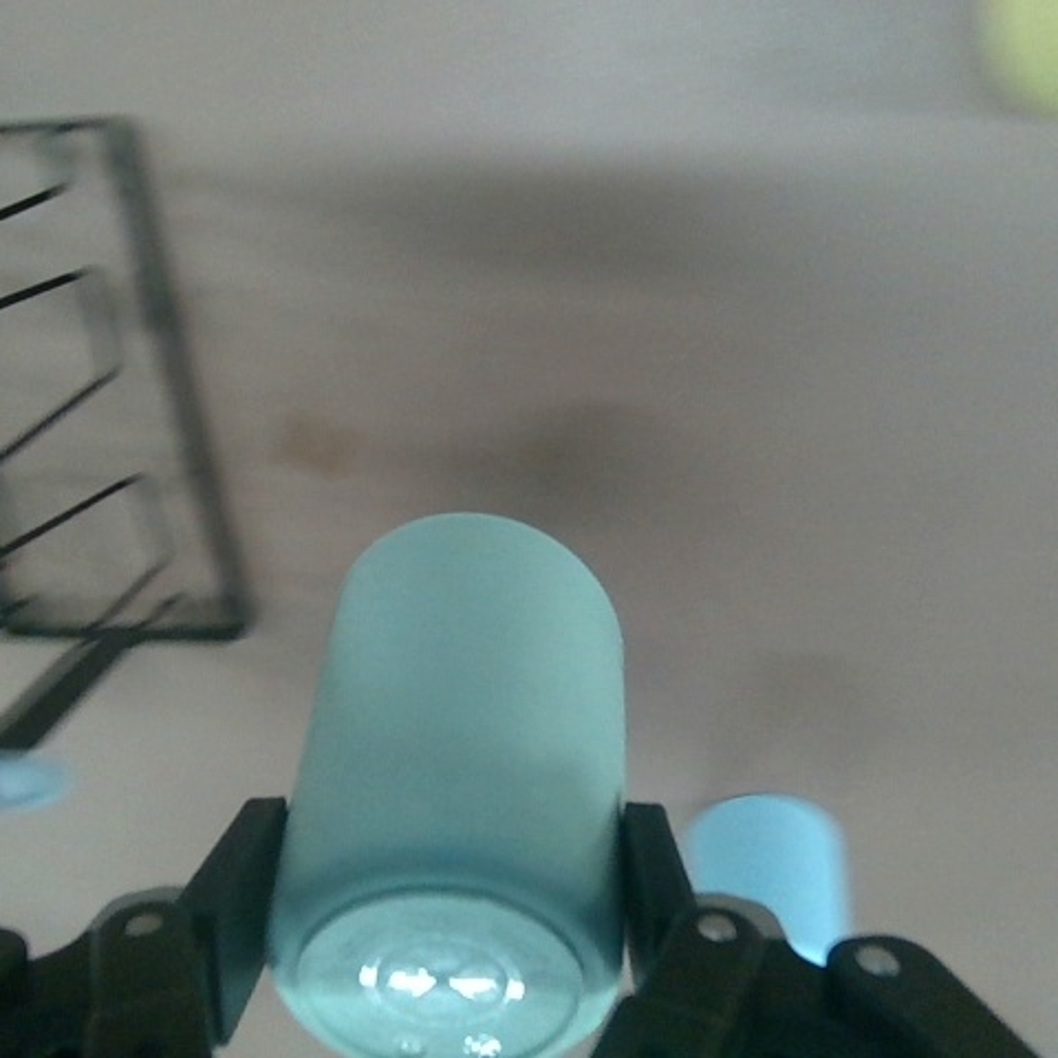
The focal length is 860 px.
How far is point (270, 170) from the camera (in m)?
0.32
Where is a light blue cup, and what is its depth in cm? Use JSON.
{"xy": [450, 926], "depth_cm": 11.6}
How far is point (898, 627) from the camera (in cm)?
37.2
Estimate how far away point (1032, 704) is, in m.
0.38
